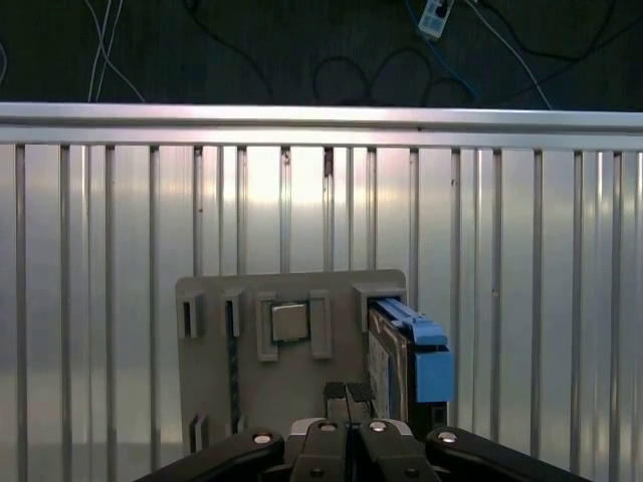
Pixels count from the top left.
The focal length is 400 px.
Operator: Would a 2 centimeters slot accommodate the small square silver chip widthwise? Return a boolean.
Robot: false
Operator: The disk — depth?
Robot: The depth is 25 centimeters.
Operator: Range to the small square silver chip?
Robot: The small square silver chip sits about 35 centimeters away.
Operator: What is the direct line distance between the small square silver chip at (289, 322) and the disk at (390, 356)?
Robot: That's roughly 12 centimeters.
